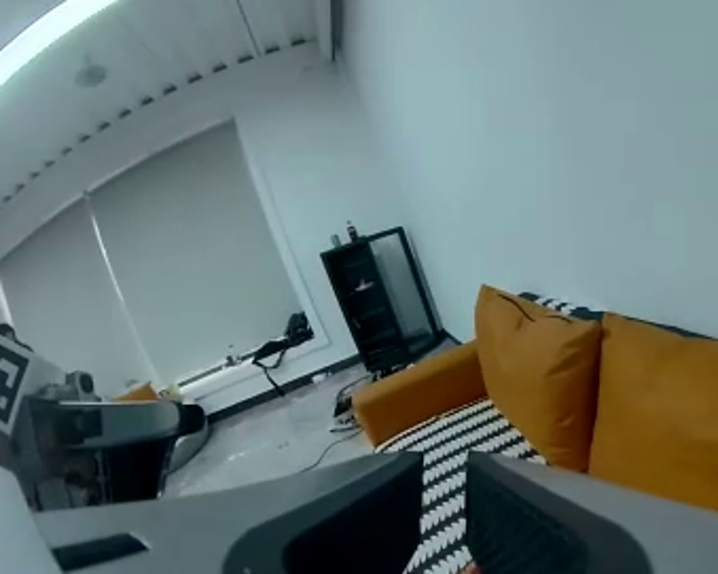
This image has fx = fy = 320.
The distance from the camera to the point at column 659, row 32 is 0.24 m.
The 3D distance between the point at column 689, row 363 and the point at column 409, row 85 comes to 1.46 m.
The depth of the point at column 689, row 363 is 0.26 m.
